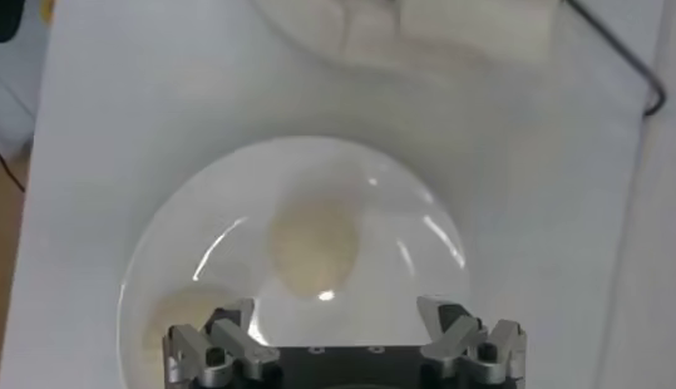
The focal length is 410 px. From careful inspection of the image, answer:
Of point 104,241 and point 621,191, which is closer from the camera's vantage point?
point 104,241

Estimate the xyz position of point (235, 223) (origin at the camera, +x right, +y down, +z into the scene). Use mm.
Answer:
(-88, 25, 349)

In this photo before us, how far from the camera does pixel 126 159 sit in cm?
33.0

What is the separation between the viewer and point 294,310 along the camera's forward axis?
0.368 m

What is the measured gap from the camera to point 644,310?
18.83 inches

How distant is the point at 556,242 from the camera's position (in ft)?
1.480

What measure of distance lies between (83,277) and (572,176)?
48.5 cm

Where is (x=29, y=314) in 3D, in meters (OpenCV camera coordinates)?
(-0.247, 0.096, 0.312)

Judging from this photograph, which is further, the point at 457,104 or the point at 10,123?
the point at 10,123

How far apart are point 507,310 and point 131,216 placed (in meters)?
0.377

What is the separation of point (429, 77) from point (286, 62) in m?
0.138

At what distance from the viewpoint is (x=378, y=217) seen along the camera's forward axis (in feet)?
1.253

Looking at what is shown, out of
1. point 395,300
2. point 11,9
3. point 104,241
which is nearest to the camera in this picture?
point 104,241

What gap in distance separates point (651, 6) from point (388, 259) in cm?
41.1

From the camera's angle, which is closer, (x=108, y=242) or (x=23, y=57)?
(x=108, y=242)

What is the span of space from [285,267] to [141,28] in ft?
0.763

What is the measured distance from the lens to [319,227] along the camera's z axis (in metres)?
0.370

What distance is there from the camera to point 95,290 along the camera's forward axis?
1.064 feet

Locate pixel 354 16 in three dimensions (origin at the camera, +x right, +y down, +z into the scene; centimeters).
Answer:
(1.4, -15.7, 37.4)

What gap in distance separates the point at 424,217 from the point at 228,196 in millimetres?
179

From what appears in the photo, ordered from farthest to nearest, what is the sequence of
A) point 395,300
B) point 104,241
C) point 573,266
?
point 573,266 > point 395,300 > point 104,241

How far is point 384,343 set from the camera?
1.269 feet

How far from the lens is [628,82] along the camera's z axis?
47.3cm
